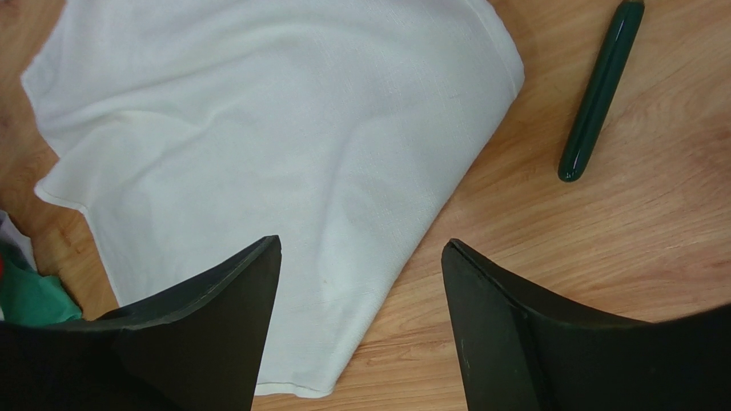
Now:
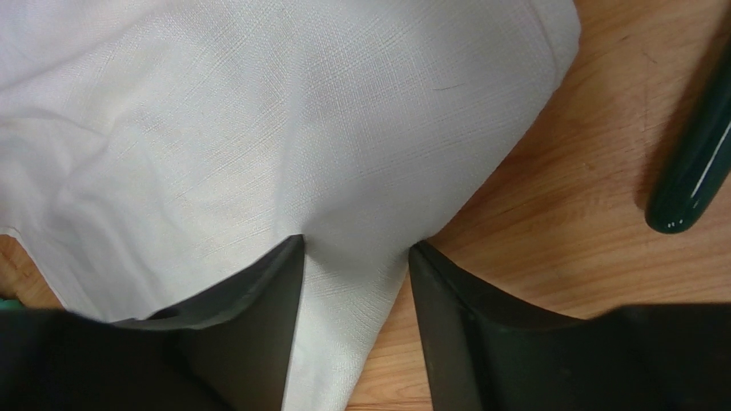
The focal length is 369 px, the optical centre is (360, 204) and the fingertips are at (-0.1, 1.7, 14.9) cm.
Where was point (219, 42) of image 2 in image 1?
[310, 68]
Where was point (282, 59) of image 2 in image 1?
[351, 80]
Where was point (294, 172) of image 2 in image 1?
[349, 154]
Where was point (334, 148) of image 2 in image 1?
[385, 135]
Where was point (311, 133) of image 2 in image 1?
[368, 127]
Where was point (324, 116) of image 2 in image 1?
[379, 115]
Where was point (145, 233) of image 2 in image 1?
[214, 204]
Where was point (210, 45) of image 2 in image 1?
[304, 69]
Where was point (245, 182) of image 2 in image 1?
[308, 161]
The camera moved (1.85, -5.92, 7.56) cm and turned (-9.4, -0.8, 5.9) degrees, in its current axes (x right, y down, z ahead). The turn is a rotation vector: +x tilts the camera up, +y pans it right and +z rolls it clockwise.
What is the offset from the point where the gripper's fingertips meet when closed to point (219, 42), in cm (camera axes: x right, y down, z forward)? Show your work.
Same point in image 1: (310, 68)
Lens distortion: small
Corrected for the turn = (310, 68) rotated by (9.4, 0.8, -5.9) degrees = (294, 1)
Parallax in x = 294 − 219 = 75 px
Pixels from centre = 294 − 360 = -66 px
Depth = (focal length × move right − pixels from centre × move ahead) ÷ parallax = (369 × 1.85 − (-66) × 7.56) ÷ 75 = (682.65 − (-498.96)) ÷ 75 = 1181.61 ÷ 75 = 15.8 cm
Right of the camera = (x − centre x) × depth ÷ focal length = (219 − 360) × 15.8 ÷ 369 = -6.0 cm
Down from the camera = (y − centre y) × depth ÷ focal length = (42 − 204) × 15.8 ÷ 369 = -6.9 cm
Offset = (right, down, depth) − fingertips = (-6.0, -6.9, 15.8) − (-0.1, 1.7, 14.9) = (-5.9, -8.6, 0.9) cm
Between the fingers? no
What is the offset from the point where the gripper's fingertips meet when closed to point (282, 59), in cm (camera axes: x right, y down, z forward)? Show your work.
Same point in image 1: (351, 80)
Lens distortion: small
Corrected for the turn = (351, 80) rotated by (9.4, 0.8, -5.9) degrees = (339, 10)
Parallax in x = 339 − 282 = 57 px
Pixels from centre = 339 − 360 = -21 px
Depth = (focal length × move right − pixels from centre × move ahead) ÷ parallax = (369 × 1.85 − (-21) × 7.56) ÷ 57 = (682.65 − (-158.76)) ÷ 57 = 841.41 ÷ 57 = 14.8 cm
Right of the camera = (x − centre x) × depth ÷ focal length = (282 − 360) × 14.8 ÷ 369 = -3.1 cm
Down from the camera = (y − centre y) × depth ÷ focal length = (59 − 204) × 14.8 ÷ 369 = -5.8 cm
Offset = (right, down, depth) − fingertips = (-3.1, -5.8, 14.8) − (-0.1, 1.7, 14.9) = (-3.0, -7.5, -0.1) cm
Between the fingers? no
